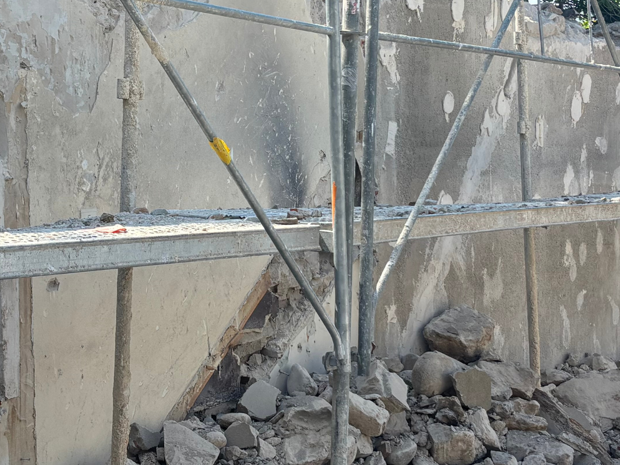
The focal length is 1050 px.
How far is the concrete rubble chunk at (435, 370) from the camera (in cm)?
539.1
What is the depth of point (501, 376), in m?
5.71
